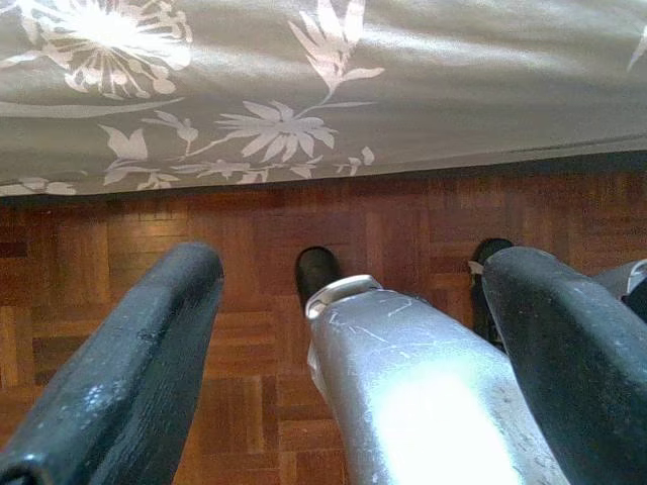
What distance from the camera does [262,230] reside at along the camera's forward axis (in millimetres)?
658

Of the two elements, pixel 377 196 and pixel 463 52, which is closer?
pixel 463 52

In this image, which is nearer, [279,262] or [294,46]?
[294,46]

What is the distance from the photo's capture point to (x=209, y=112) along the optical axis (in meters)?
0.269

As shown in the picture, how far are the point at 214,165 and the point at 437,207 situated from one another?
42.8cm

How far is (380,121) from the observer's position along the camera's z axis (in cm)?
28.6

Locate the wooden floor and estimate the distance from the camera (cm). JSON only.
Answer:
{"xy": [253, 263], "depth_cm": 66.3}

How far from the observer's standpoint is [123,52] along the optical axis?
0.764 feet

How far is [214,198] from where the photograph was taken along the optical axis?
0.657 metres

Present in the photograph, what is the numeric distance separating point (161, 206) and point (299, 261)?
9.45 inches

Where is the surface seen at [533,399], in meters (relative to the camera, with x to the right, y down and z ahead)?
(0.046, 0.034, 0.086)

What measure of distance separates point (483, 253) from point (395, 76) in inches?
18.76

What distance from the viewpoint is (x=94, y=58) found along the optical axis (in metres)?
0.234

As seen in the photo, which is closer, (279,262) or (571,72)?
(571,72)

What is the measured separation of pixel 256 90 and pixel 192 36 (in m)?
0.046

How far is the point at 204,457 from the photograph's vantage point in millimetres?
675

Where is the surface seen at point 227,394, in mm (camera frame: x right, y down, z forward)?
(-157, 256, 672)

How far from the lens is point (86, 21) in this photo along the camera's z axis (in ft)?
0.739
